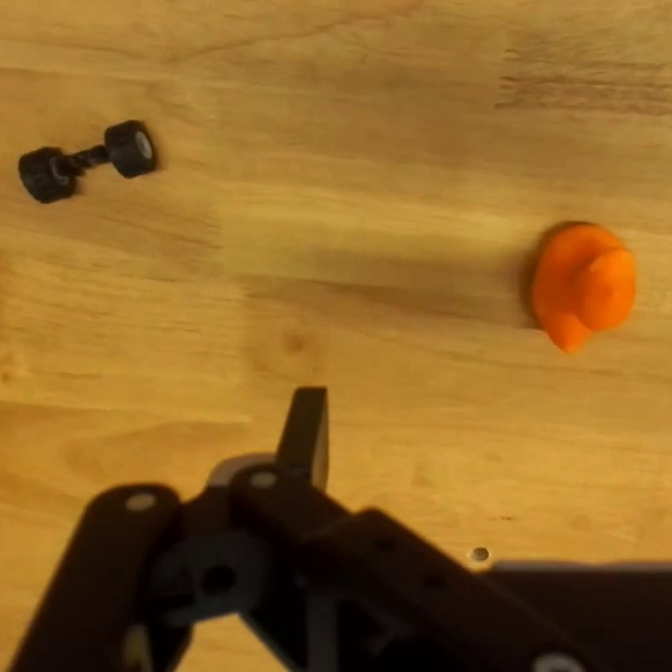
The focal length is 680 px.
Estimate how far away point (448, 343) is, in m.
0.315
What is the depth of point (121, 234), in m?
0.300
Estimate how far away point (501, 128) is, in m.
0.275
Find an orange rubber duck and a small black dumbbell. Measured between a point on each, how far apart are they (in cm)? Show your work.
Orange rubber duck: at (585, 272), depth ≈ 25.9 cm
Small black dumbbell: at (49, 169), depth ≈ 27.8 cm
Gap across the image ≈ 21.6 cm
Depth gap = 27.8 - 25.9 = 1.9 cm
Distance = sqrt(gap across the image^2 + depth gap^2) = sqrt(21.6^2 + 1.9^2) = 21.7 cm
